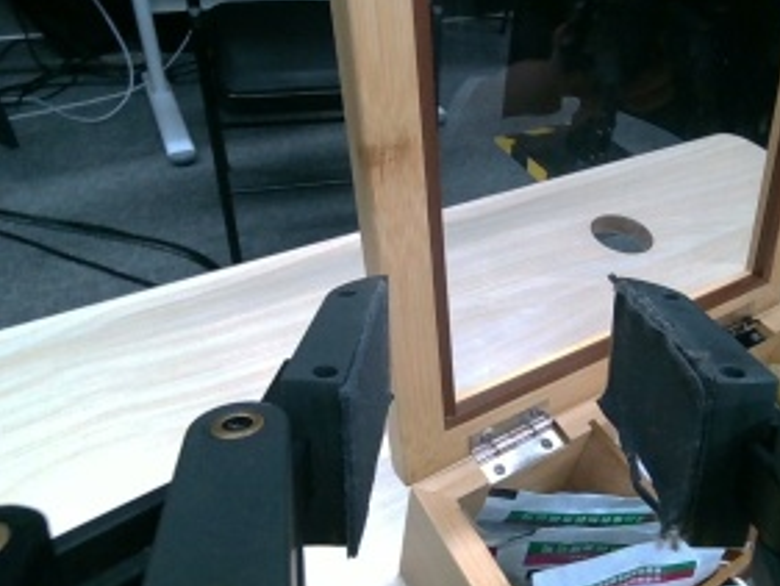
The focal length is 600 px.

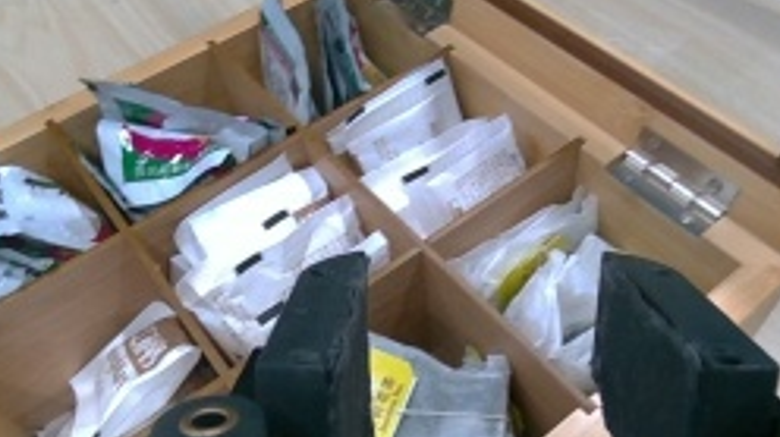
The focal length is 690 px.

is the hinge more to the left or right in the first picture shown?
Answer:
Right
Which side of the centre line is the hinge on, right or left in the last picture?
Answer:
Right
